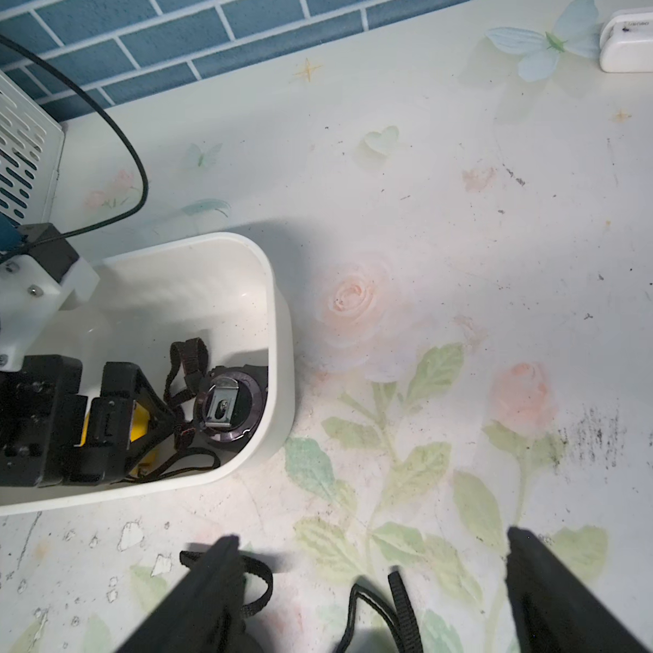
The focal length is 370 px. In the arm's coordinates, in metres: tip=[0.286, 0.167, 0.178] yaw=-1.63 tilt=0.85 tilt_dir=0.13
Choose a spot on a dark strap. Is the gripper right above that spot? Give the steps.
Dark strap: at (256, 567)
Where the gripper would land: (417, 511)
Offset right in the image ≈ -0.111 m
Offset up in the image ≈ -0.036 m
Image right, in the arm's axes = (cos(yaw), sin(yaw)) = (cos(-1.63), sin(-1.63)) = (-0.059, -0.998)
Image up, in the arm's axes = (-sin(yaw), cos(yaw)) = (0.998, -0.059)
Move = offset right · image right + offset up · image up = -0.111 · (-0.059, -0.998) + (-0.036) · (0.998, -0.059) = (-0.029, 0.113) m
Target = tip + move = (0.286, 0.167) + (-0.029, 0.113) = (0.257, 0.280) m
Distance to move = √((-0.029)² + 0.113²) = 0.117 m
Lined up (within 0.02 m)? 0.117 ≥ 0.02, so no
